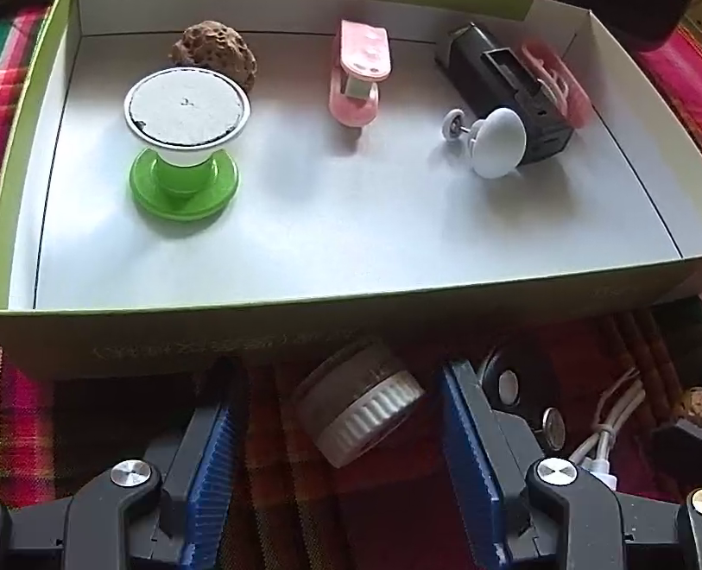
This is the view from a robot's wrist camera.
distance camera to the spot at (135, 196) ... 0.145 metres
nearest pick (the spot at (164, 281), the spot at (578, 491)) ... the spot at (578, 491)
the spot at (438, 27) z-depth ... 0.216 metres
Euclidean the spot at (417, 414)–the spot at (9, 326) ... 0.100 metres
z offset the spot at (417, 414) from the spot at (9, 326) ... 0.047 metres
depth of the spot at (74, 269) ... 0.131 metres
